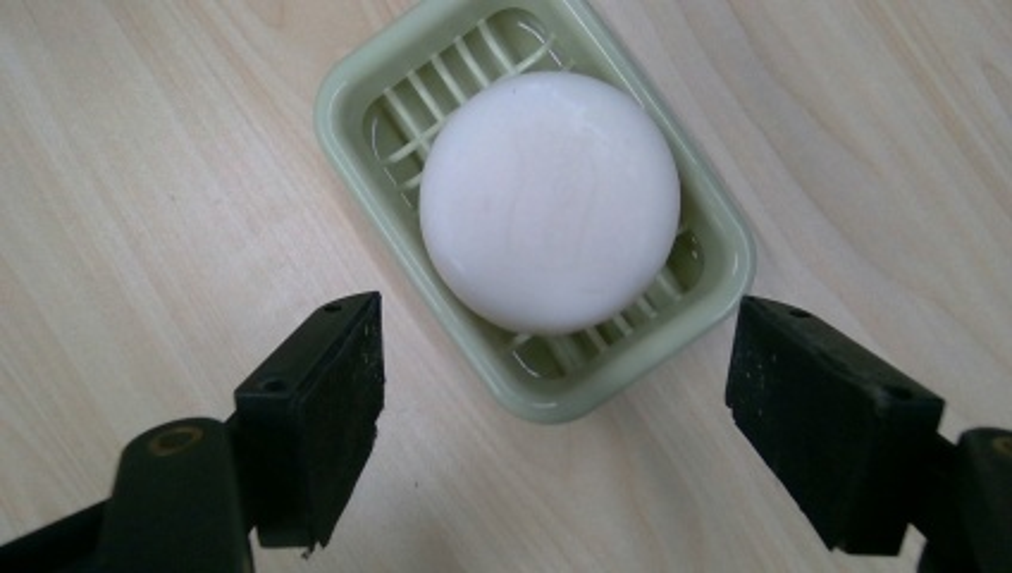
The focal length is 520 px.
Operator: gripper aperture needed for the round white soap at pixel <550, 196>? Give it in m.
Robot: 0.063 metres.
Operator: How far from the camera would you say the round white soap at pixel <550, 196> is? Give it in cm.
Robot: 12.3 centimetres.
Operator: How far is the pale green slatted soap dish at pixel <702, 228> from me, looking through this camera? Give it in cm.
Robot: 14.9 centimetres.
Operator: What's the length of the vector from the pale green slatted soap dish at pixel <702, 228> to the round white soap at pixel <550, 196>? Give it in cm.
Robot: 5.3 centimetres.
